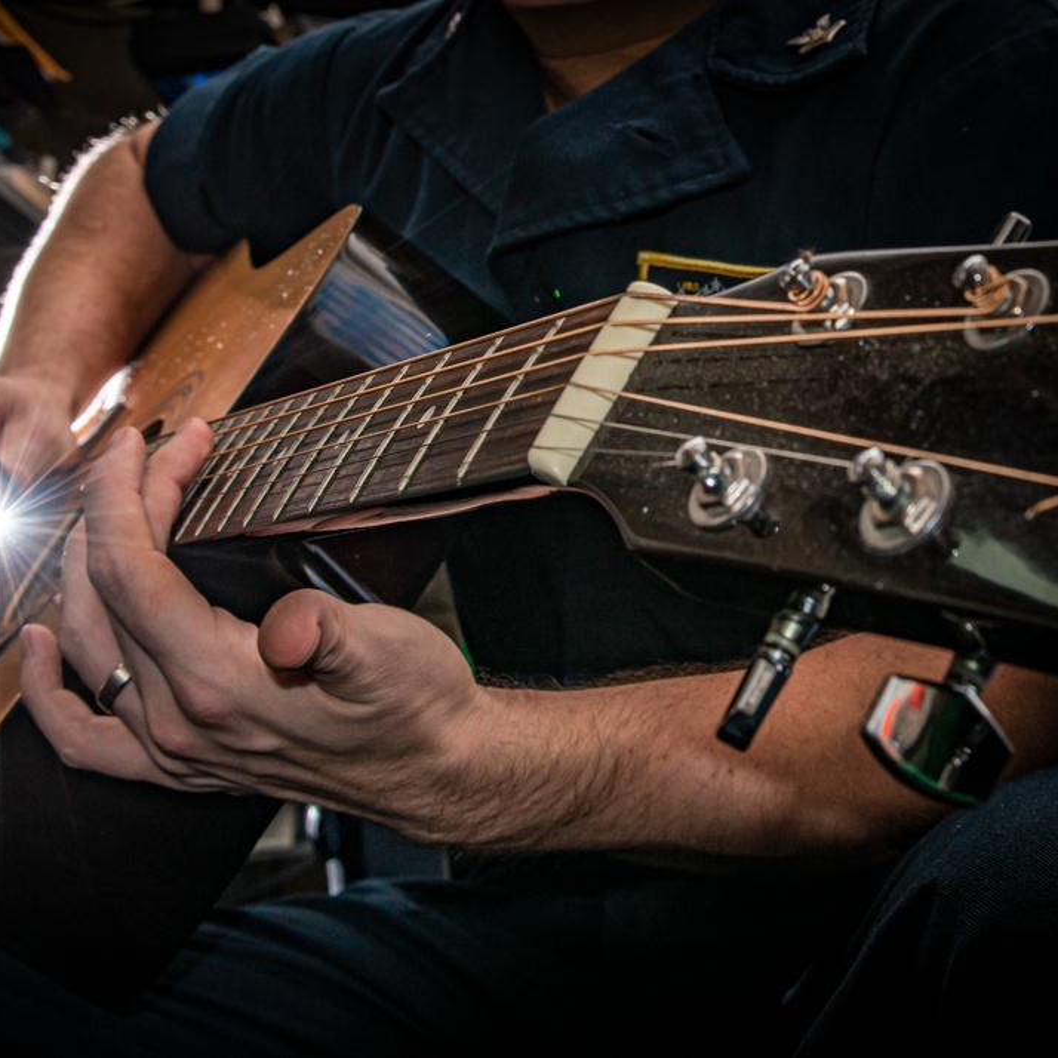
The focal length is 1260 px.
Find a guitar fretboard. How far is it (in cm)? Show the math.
Position in the image: (388, 431)
Edges: (184, 508), (608, 313)
Apparent size = √((608 - 184)² + (508 - 313)²) = 467 px
Actual size ≈ 14.0 cm
Depth = focal length × actual size / apparent size = 1260 × 14.0 / 467 = 37.8 cm
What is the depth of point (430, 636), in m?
0.382
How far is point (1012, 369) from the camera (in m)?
0.271
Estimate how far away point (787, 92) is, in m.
0.477
